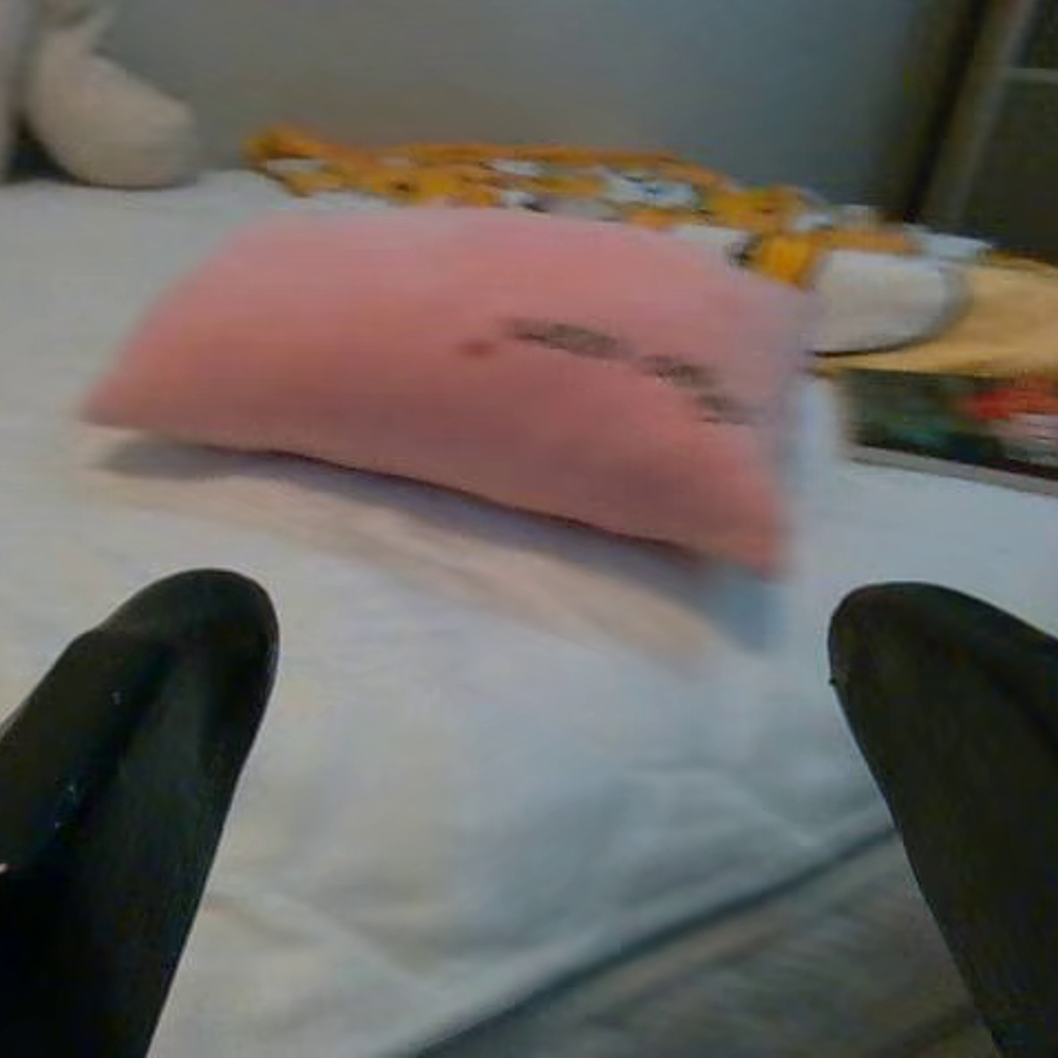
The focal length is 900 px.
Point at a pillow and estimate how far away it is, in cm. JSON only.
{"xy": [456, 361], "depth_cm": 43.2}
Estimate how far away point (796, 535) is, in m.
0.512
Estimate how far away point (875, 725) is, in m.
0.095
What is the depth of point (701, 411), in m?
0.408
